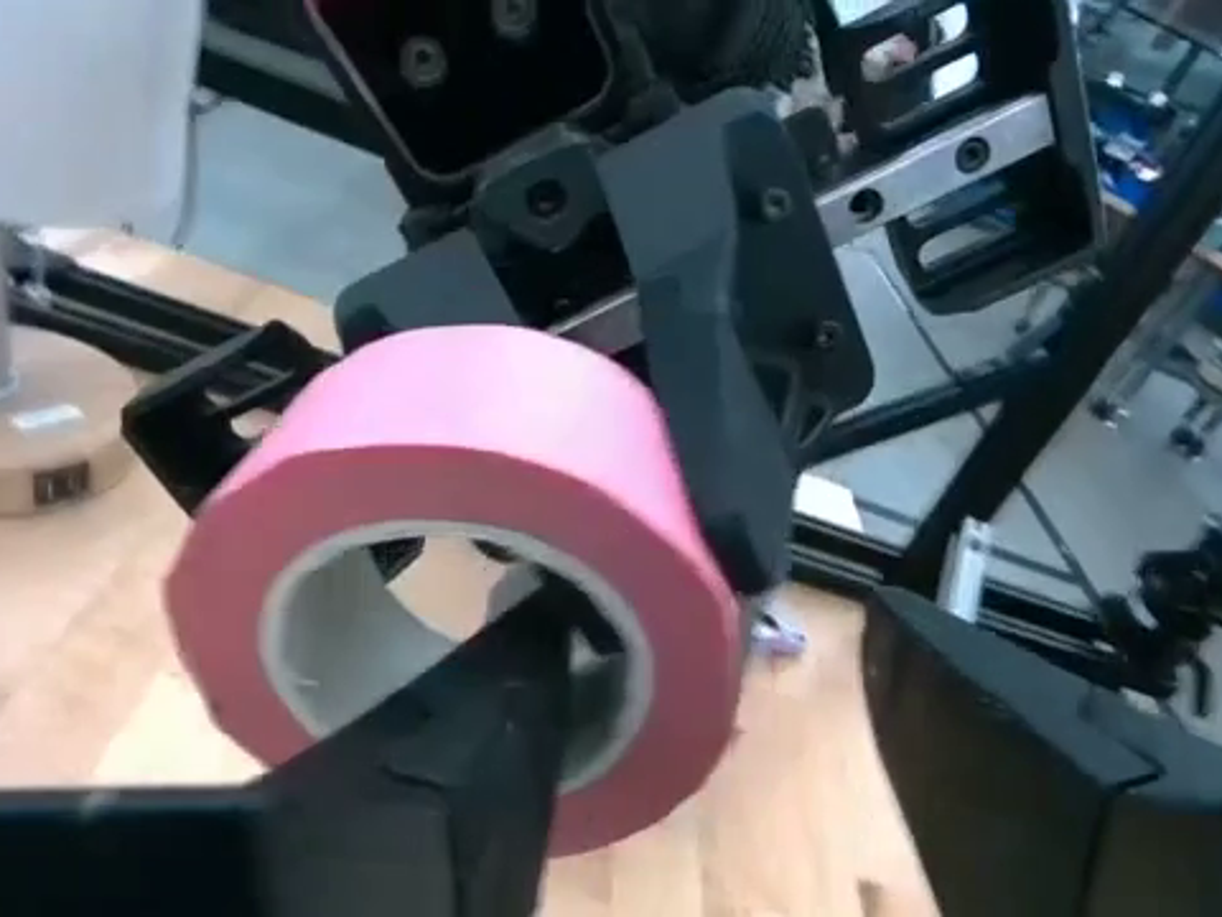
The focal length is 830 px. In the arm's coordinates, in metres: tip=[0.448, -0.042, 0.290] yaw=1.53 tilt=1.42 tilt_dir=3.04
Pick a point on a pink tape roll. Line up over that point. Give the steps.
Pink tape roll: pixel (472, 431)
Spot straight below the gripper: (711, 611)
Gap right in the picture ~ -0.035 m
Gap up in the picture ~ -0.019 m (measured in the arm's xy plane; from this camera angle, the point appears above the landing spot)
Picture right, in the arm's axes = (cos(yaw), sin(yaw)) = (cos(1.53), sin(1.53)) = (0.041, 0.999)
Picture up, in the arm's axes = (-sin(yaw), cos(yaw)) = (-0.999, 0.041)
Move = gap right * picture right + gap up * picture up = -0.035 * (0.041, 0.999) + (-0.019) * (-0.999, 0.041) = (0.018, -0.036) m
Target = tip + move = (0.448, -0.042) + (0.018, -0.036) = (0.466, -0.078) m
Distance to move = sqrt(0.018**2 + (-0.036)**2) = 0.040 m
Lined up to begin with (within 0.02 m)? 0.040 >= 0.02, so no
